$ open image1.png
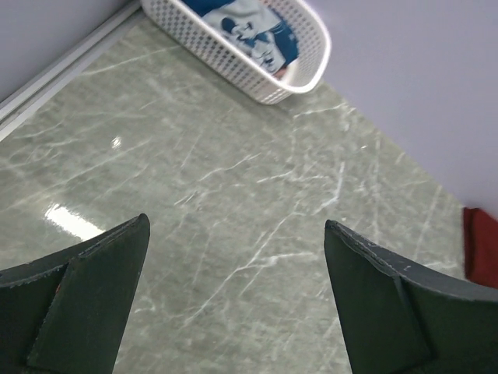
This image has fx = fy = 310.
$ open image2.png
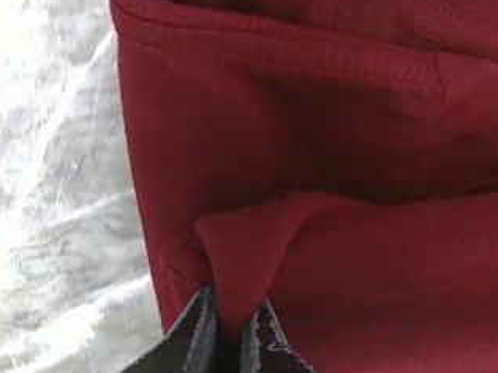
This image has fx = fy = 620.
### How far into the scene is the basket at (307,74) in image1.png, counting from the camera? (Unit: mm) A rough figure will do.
586 millimeters

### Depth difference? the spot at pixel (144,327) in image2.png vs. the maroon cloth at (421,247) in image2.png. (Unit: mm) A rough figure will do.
26 millimeters

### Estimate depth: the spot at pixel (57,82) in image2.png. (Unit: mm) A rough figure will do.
151 millimeters

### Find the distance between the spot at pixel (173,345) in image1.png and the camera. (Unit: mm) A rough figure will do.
378 millimeters

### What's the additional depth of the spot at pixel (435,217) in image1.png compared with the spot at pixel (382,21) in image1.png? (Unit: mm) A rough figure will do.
177 millimeters

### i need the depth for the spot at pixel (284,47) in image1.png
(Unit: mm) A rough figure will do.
539 millimeters

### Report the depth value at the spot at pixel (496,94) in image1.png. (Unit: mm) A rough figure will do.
582 millimeters

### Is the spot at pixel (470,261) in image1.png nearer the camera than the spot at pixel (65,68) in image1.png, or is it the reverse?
the spot at pixel (65,68) in image1.png

